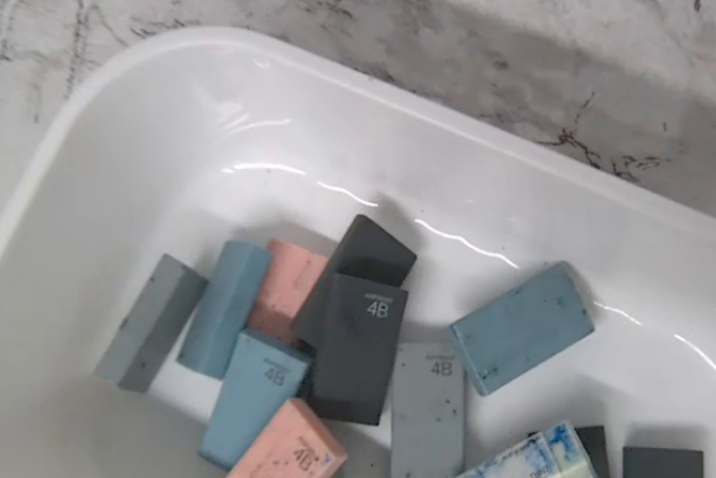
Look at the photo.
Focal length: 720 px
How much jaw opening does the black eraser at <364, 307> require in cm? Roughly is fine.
3 cm
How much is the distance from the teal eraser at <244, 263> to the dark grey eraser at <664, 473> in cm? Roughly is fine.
15 cm
